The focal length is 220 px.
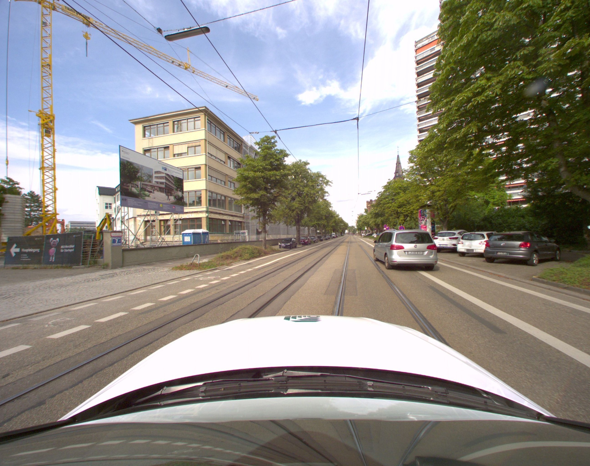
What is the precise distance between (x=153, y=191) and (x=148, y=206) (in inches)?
43.8

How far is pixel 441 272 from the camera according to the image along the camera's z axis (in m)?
8.23

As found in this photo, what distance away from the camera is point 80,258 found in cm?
1219

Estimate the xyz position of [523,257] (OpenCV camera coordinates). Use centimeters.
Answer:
(931, 106, 918)

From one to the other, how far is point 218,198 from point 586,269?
38.3 meters

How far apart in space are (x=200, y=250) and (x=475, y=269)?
18138 mm

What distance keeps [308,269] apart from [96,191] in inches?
3940

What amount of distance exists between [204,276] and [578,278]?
11883 mm

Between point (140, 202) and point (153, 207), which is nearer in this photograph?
point (140, 202)

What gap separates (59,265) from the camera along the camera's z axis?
42.2ft

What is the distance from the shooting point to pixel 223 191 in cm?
3827

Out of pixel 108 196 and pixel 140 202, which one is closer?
pixel 140 202

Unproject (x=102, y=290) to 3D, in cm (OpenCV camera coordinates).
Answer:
(-658, 195, 737)

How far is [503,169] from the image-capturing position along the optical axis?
1097 cm

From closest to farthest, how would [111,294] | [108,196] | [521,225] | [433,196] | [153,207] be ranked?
1. [111,294]
2. [153,207]
3. [521,225]
4. [433,196]
5. [108,196]

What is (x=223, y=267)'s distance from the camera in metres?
12.7

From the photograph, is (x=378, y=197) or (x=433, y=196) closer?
(x=433, y=196)

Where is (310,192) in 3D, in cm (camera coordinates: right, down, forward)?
(158, -549, 3134)

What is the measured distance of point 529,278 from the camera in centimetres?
673

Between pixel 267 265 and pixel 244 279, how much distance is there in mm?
3841

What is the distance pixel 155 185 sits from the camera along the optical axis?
15018 mm

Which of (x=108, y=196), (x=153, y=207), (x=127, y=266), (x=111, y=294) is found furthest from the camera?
(x=108, y=196)

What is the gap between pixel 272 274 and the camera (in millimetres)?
8785
